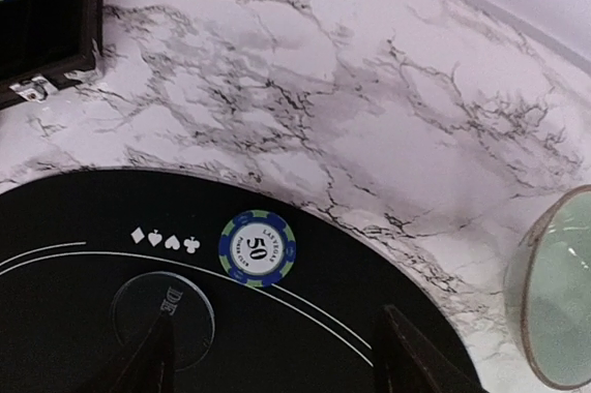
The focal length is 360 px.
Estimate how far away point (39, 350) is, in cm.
17.1
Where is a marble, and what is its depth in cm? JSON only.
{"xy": [285, 68], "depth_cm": 22.8}
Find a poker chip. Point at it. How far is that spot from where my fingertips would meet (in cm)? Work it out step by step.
Where the fingertips would meet: pixel (274, 329), depth ≈ 9.4 cm
Poker chip: pixel (257, 241), depth ≈ 18.0 cm
Forward = object depth - fingertip depth = 18.0 - 9.4 = 8.6 cm
Right of the fingertips ≈ -0.8 cm
Down from the fingertips ≈ -0.4 cm
Total distance = √(forward² + right² + down²) = √(8.6² + (-0.8)² + (-0.4)²) = 8.6 cm
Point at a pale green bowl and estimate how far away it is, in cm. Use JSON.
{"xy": [559, 270], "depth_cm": 17.5}
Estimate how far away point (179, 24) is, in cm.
23.5
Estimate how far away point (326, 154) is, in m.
0.214
